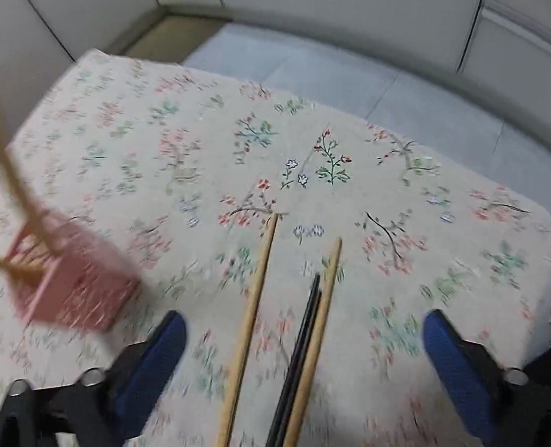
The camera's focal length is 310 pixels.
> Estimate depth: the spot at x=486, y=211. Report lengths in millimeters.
208 millimeters
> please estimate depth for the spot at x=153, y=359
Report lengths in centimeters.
8.3 centimeters
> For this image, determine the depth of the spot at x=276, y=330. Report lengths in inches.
8.6 inches
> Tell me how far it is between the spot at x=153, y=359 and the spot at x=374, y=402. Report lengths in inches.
6.7 inches
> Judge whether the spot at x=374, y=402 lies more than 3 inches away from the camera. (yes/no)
yes
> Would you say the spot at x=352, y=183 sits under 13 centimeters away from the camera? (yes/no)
no
